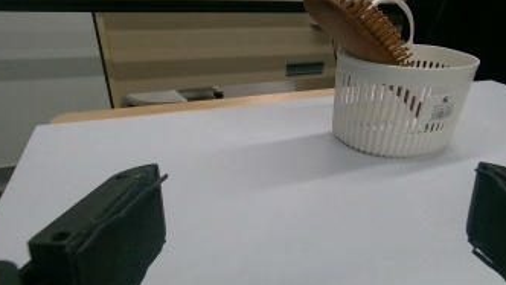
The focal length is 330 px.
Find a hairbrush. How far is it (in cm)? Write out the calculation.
Pixel: (357, 22)
Endpoints: (341, 46), (378, 9)
Size in pixels = √((378 - 341)² + (46 - 9)²) = 52 px
Actual size ≈ 4.7 cm
Depth = focal length × actual size / size in pixels = 330 × 4.7 / 52 = 29.8 cm
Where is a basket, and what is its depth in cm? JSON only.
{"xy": [401, 101], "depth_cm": 32.8}
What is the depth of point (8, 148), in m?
1.282
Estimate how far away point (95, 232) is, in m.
0.062
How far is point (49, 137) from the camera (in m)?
0.371
